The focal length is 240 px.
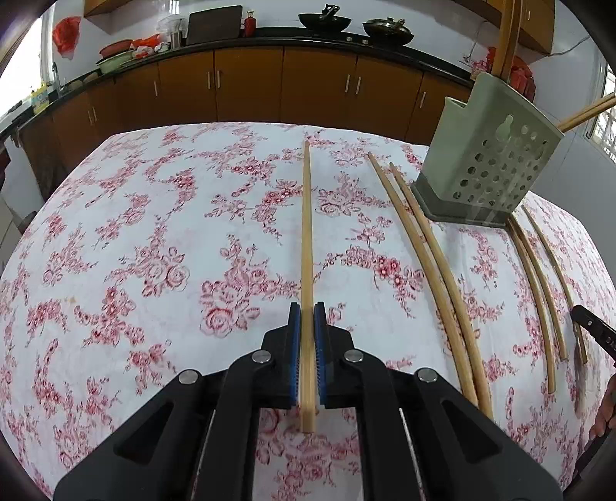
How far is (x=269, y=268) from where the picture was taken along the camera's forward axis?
0.149 meters

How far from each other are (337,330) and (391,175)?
0.201 meters

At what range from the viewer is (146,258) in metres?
0.142

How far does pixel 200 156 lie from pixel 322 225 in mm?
162

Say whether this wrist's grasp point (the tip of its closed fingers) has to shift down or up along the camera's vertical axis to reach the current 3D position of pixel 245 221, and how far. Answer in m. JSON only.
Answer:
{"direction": "up", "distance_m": 0.056}

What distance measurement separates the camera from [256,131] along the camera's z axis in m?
0.269

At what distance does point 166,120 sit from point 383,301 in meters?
1.642

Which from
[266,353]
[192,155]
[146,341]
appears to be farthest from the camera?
[192,155]

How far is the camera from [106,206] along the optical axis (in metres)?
0.170

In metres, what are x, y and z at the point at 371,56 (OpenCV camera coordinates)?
(0.331, -1.006, 0.889)

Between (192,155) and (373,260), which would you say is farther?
(192,155)

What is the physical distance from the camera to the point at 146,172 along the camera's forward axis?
208mm

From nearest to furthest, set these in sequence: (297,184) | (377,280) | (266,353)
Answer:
1. (266,353)
2. (377,280)
3. (297,184)

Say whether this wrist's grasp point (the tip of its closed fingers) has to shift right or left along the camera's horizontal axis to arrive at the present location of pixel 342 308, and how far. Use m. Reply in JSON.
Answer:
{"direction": "right", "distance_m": 0.021}

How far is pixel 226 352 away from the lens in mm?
112

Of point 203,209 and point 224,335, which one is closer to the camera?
point 224,335

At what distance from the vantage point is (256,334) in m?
0.121

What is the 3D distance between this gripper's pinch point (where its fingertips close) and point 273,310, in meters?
0.019

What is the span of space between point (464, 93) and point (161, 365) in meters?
1.643

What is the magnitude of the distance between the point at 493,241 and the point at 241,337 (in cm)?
24.9

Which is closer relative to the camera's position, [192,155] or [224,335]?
[224,335]

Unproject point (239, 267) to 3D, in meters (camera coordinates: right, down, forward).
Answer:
(-0.043, 0.011, 0.148)

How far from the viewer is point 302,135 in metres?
0.272

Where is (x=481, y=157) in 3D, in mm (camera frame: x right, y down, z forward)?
(142, -76, 145)

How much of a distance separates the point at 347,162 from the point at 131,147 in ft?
0.991

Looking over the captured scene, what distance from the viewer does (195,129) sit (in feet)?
0.896

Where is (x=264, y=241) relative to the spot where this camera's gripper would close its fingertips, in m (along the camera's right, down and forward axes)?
(-0.029, -0.041, 0.032)
